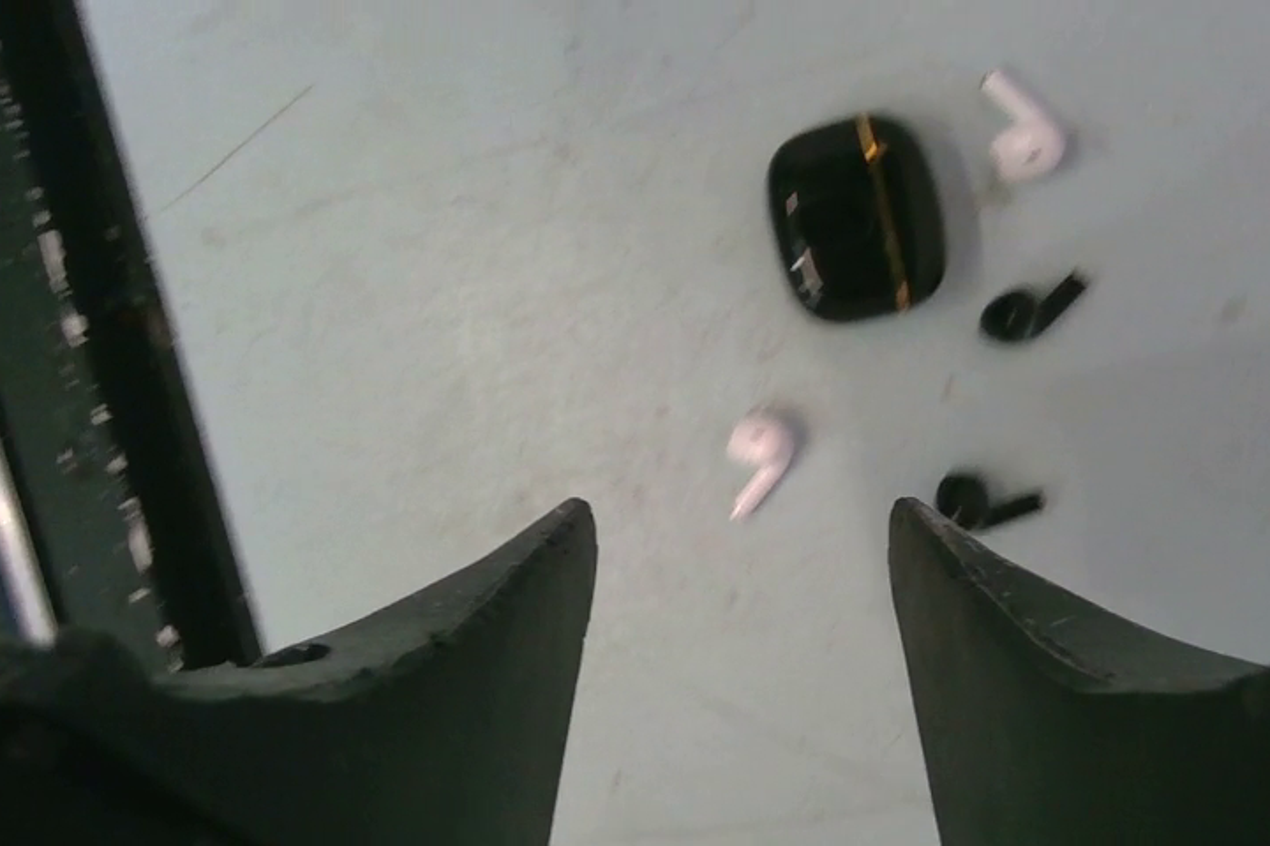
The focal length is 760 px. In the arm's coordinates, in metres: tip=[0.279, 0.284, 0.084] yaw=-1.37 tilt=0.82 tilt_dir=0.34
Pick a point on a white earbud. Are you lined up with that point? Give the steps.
White earbud: pixel (762, 455)
Where the gripper would land if it went straight down: (775, 468)
Gap right in the picture ≈ -0.003 m
Gap up in the picture ≈ 0.004 m
Picture right, in the arm's axes = (cos(yaw), sin(yaw)) = (cos(-1.37), sin(-1.37)) = (0.199, -0.980)
Picture up, in the arm's axes = (-sin(yaw), cos(yaw)) = (0.980, 0.199)
Move = gap right × picture right + gap up × picture up = -0.003 × (0.199, -0.980) + 0.004 × (0.980, 0.199) = (0.003, 0.004) m
New position = tip + move = (0.279, 0.284) + (0.003, 0.004) = (0.282, 0.288) m
Length of the move = √(0.003² + 0.004²) = 0.005 m
Lined up (within 0.02 m)? 0.005 < 0.02, so yes
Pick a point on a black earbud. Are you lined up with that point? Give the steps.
Black earbud: pixel (985, 503)
Where the gripper would land if it went straight down: (775, 468)
Gap right in the picture ≈ 0.059 m
Gap up in the picture ≈ -0.010 m
Picture right, in the arm's axes = (cos(yaw), sin(yaw)) = (cos(-1.37), sin(-1.37)) = (0.199, -0.980)
Picture up, in the arm's axes = (-sin(yaw), cos(yaw)) = (0.980, 0.199)
Move = gap right × picture right + gap up × picture up = 0.059 × (0.199, -0.980) + (-0.010) × (0.980, 0.199) = (0.002, -0.060) m
New position = tip + move = (0.279, 0.284) + (0.002, -0.060) = (0.281, 0.224) m
Length of the move = √(0.002² + (-0.060)²) = 0.060 m
Lined up (within 0.02 m)? 0.060 ≥ 0.02, so no
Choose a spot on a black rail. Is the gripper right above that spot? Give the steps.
Black rail: pixel (94, 353)
Where the gripper would land if it went straight down: (775, 468)
Gap right in the picture ≈ -0.237 m
Gap up in the picture ≈ 0.035 m
Picture right, in the arm's axes = (cos(yaw), sin(yaw)) = (cos(-1.37), sin(-1.37)) = (0.199, -0.980)
Picture up, in the arm's axes = (-sin(yaw), cos(yaw)) = (0.980, 0.199)
Move = gap right × picture right + gap up × picture up = -0.237 × (0.199, -0.980) + 0.035 × (0.980, 0.199) = (-0.013, 0.239) m
New position = tip + move = (0.279, 0.284) + (-0.013, 0.239) = (0.266, 0.523) m
Length of the move = √((-0.013)² + 0.239²) = 0.239 m
Lined up (within 0.02 m)? 0.239 ≥ 0.02, so no
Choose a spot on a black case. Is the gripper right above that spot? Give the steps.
Black case: pixel (859, 215)
Where the gripper would land if it went straight down: (775, 468)
Gap right in the picture ≈ 0.024 m
Gap up in the picture ≈ 0.067 m
Picture right, in the arm's axes = (cos(yaw), sin(yaw)) = (cos(-1.37), sin(-1.37)) = (0.199, -0.980)
Picture up, in the arm's axes = (-sin(yaw), cos(yaw)) = (0.980, 0.199)
Move = gap right × picture right + gap up × picture up = 0.024 × (0.199, -0.980) + 0.067 × (0.980, 0.199) = (0.070, -0.010) m
New position = tip + move = (0.279, 0.284) + (0.070, -0.010) = (0.349, 0.274) m
Length of the move = √(0.070² + (-0.010)²) = 0.071 m
Lined up (within 0.02 m)? 0.071 ≥ 0.02, so no
